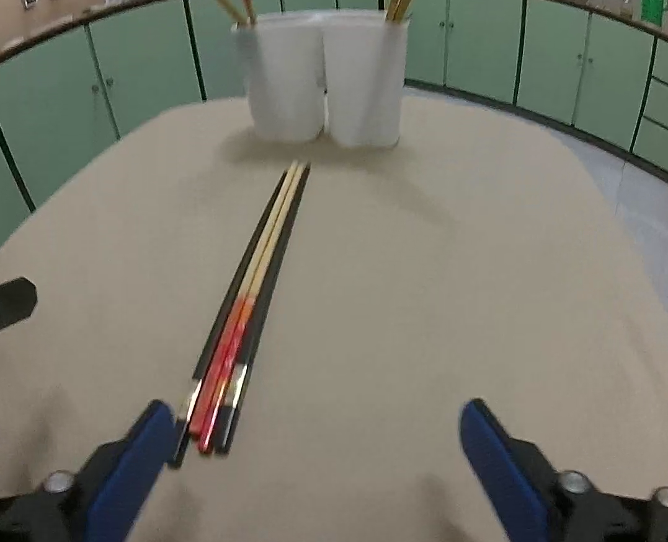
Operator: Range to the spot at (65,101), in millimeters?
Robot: 1043 mm
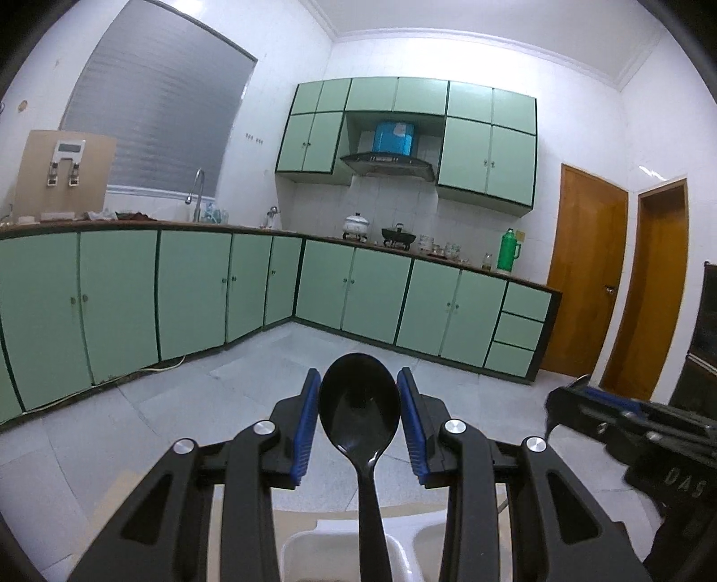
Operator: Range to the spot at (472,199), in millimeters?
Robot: 2014 mm
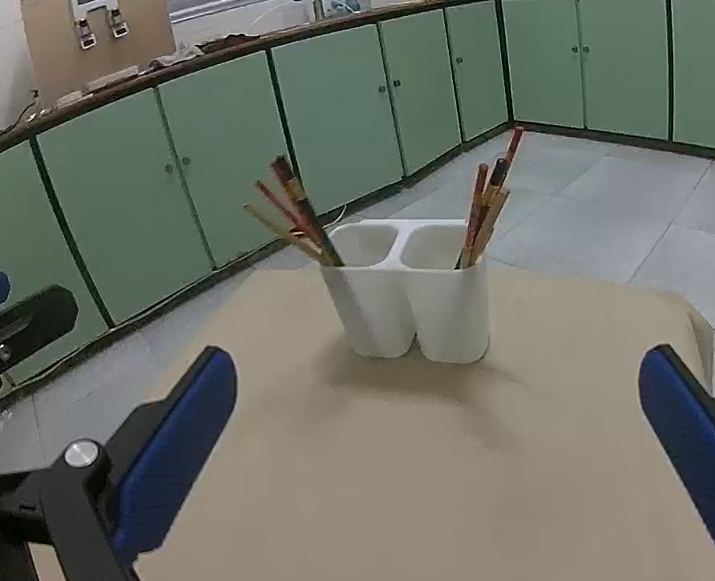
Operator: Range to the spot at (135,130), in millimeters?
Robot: 1393 mm
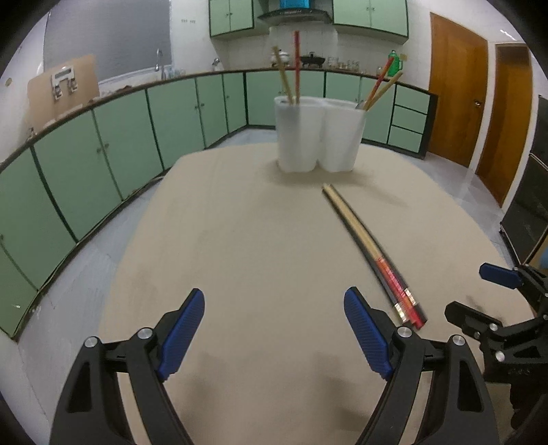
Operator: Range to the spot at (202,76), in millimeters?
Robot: 1383 mm
